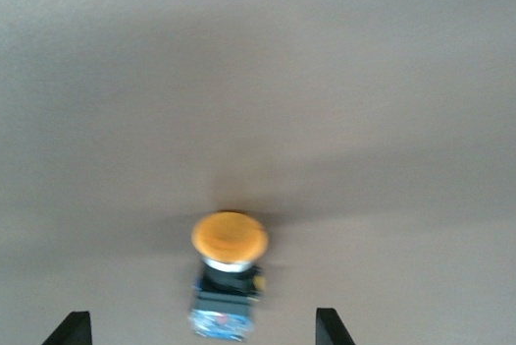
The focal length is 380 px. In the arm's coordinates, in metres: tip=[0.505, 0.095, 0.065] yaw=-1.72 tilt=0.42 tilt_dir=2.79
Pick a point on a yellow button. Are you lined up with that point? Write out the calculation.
Yellow button: pixel (228, 236)
Going straight down, the gripper lands at: (217, 251)
Offset right in the image ~ 0.005 m
Offset up in the image ~ 0.004 m
Image right, in the arm's axes = (cos(yaw), sin(yaw)) = (cos(-1.72), sin(-1.72)) = (-0.149, -0.989)
Image up, in the arm's axes = (-sin(yaw), cos(yaw)) = (0.989, -0.149)
Move = offset right * image right + offset up * image up = 0.005 * (-0.149, -0.989) + 0.004 * (0.989, -0.149) = (0.003, -0.006) m
Target = tip + move = (0.505, 0.095) + (0.003, -0.006) = (0.508, 0.089) m
Distance to move = sqrt(0.003**2 + (-0.006)**2) = 0.007 m
Lined up (within 0.02 m)? 0.007 < 0.02, so yes
